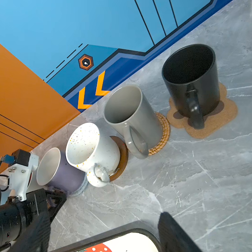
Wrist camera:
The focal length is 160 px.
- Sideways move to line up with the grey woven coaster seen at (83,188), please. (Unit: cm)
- left by 5.5 centimetres
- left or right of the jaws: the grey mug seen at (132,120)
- right
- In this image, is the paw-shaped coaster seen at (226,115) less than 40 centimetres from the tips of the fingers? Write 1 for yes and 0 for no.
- 1
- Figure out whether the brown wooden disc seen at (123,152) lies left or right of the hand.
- right
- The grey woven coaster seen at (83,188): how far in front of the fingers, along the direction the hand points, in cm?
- 23.4 centimetres
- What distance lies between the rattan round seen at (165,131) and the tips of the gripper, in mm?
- 280 millimetres
